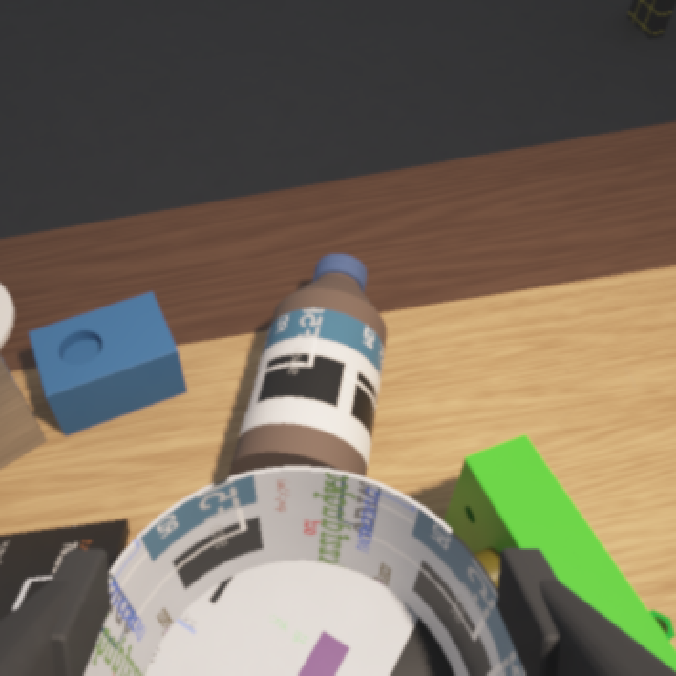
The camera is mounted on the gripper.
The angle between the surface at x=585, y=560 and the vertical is 90°.
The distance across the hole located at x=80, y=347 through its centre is 2 cm.
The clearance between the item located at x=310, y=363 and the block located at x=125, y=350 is 4 cm.
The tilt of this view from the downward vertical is 39°.
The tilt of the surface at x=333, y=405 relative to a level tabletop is 24°.
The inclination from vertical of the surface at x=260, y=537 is 3°.
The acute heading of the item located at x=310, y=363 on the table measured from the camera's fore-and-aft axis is 7°.
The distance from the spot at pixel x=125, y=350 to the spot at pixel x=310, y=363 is 10 cm.
